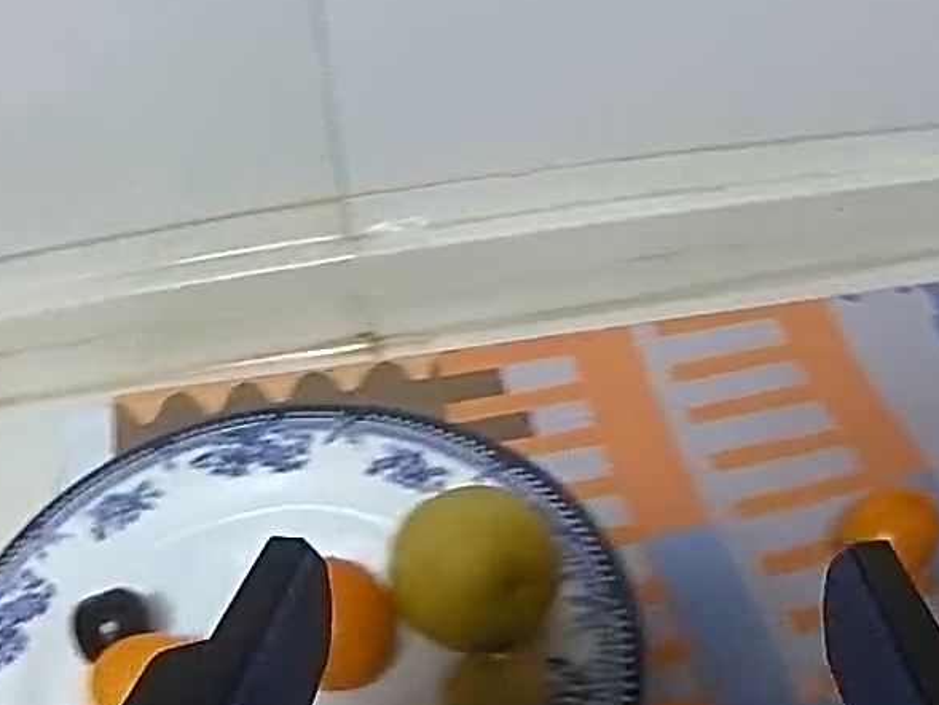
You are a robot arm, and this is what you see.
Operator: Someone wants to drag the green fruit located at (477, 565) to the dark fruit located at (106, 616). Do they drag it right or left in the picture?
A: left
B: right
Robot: A: left
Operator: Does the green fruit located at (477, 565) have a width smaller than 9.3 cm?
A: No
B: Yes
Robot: B: Yes
